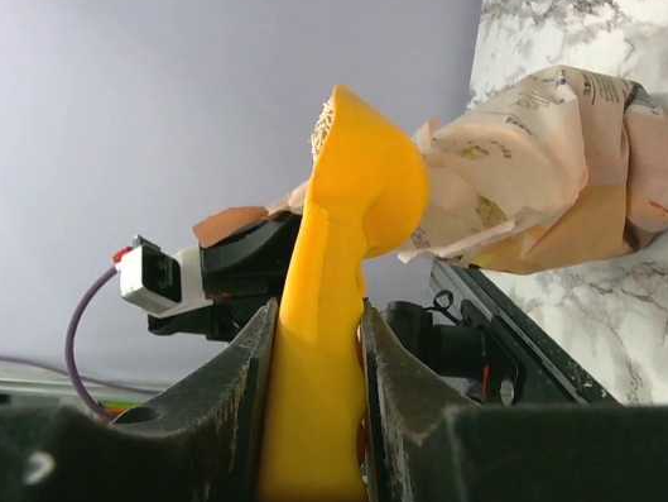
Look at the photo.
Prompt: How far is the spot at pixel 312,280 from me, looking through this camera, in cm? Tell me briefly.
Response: The camera sees the spot at pixel 312,280 at a depth of 14.0 cm.

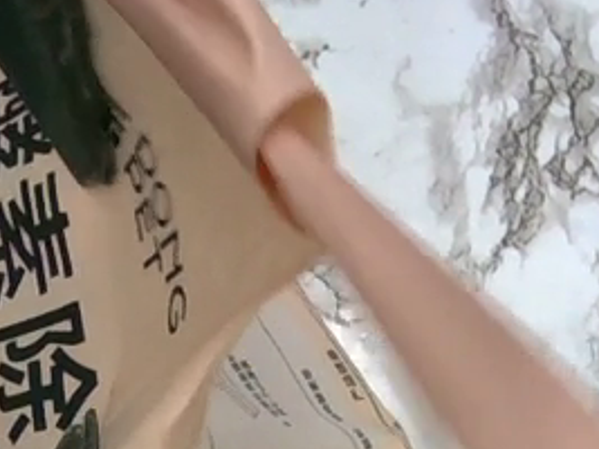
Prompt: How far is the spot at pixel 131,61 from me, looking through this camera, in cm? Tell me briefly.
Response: The camera sees the spot at pixel 131,61 at a depth of 13.4 cm.

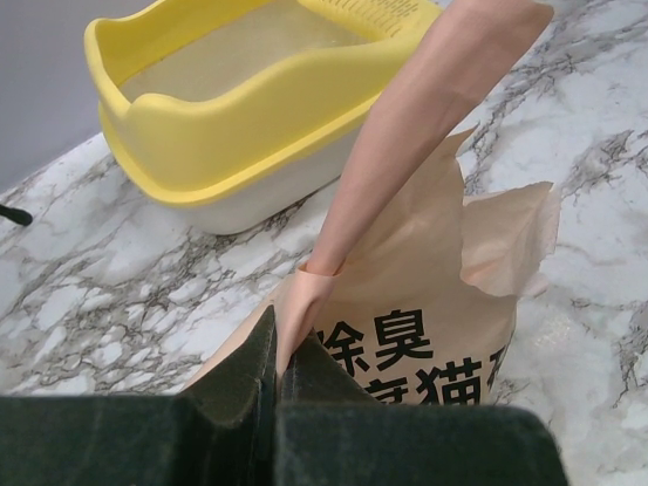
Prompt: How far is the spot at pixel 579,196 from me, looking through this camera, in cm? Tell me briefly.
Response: The camera sees the spot at pixel 579,196 at a depth of 41.7 cm.

